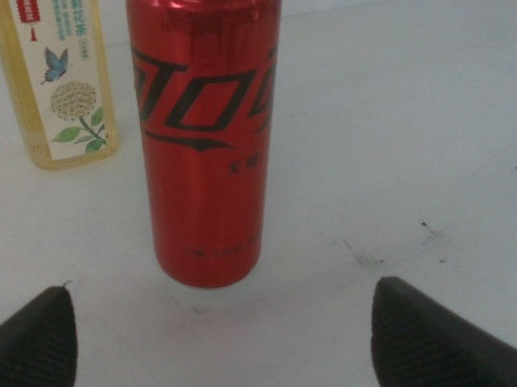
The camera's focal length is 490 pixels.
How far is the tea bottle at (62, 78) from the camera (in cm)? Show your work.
True size ≈ 5.9 cm
Edge pixels: (8, 87), (106, 72)
Apparent size = √((106 − 8)² + (87 − 72)²) = 99 px
Depth = focal length × true size / apparent size = 490 × 5.9 / 99 = 29.2 cm
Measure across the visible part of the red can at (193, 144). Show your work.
True size ≈ 5.3 cm
Edge pixels: (142, 144), (268, 144)
Apparent size = 268 − 142 = 126 px
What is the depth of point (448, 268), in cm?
25.2
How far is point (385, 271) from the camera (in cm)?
25.1
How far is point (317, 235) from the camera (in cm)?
27.3
